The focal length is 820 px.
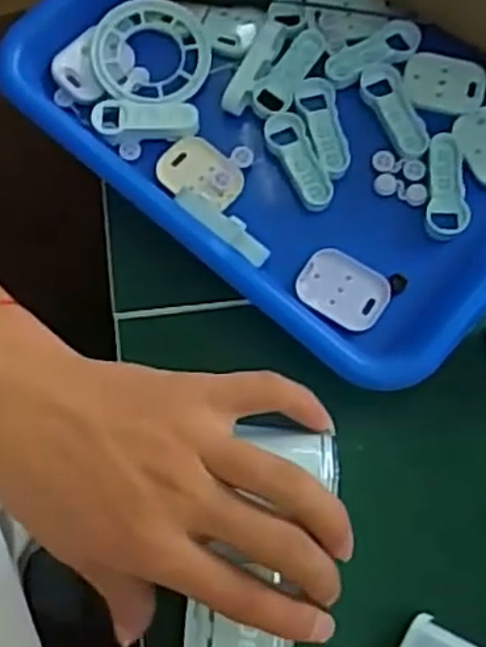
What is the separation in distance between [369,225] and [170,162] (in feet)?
0.33

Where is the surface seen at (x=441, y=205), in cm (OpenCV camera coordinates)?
(9.1, -5.4, 38.5)

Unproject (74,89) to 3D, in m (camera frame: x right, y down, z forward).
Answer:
(-0.083, -0.114, 0.406)

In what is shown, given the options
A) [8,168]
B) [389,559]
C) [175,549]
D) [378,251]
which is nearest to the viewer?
[175,549]

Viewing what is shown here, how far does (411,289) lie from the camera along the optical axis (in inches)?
14.74

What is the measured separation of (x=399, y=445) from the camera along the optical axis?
36.2cm

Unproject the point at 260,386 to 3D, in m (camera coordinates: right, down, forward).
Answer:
(0.006, 0.023, 0.300)

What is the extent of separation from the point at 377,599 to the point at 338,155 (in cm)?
20.1

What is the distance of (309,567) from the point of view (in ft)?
0.92

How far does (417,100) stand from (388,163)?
0.129 feet

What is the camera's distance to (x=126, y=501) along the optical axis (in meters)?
0.27

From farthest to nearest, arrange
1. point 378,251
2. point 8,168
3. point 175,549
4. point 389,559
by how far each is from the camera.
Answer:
point 8,168
point 378,251
point 389,559
point 175,549

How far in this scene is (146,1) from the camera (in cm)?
41.2

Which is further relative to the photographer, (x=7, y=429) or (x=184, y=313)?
(x=184, y=313)

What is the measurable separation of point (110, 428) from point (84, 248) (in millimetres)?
587

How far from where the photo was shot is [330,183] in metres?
0.39

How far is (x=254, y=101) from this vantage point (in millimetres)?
401

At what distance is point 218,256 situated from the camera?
1.185 feet

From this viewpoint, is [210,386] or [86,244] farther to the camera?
[86,244]

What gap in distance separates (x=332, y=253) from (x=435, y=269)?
0.05 m

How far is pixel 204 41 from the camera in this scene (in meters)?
0.42

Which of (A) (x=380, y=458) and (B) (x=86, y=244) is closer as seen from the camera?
(A) (x=380, y=458)
